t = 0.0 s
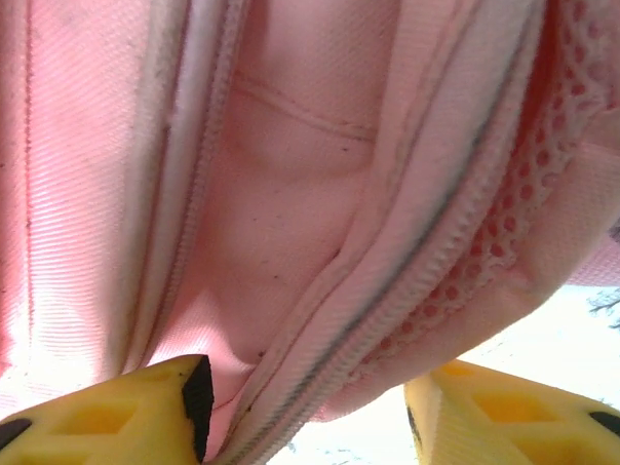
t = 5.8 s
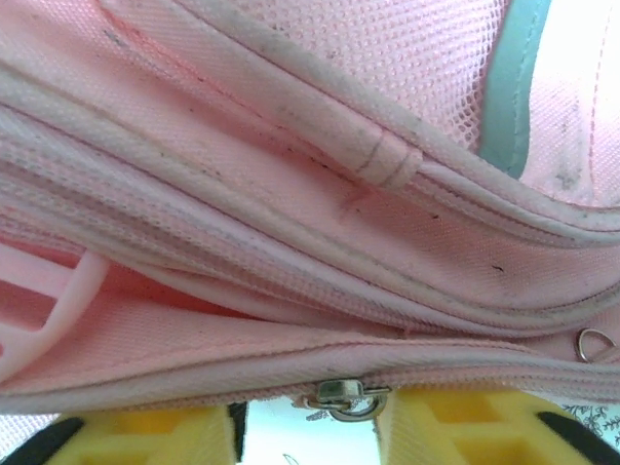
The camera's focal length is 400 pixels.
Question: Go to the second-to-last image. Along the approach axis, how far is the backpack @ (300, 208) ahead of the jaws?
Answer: 0.7 cm ahead.

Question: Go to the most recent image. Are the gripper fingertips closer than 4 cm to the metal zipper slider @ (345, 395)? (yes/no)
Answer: yes

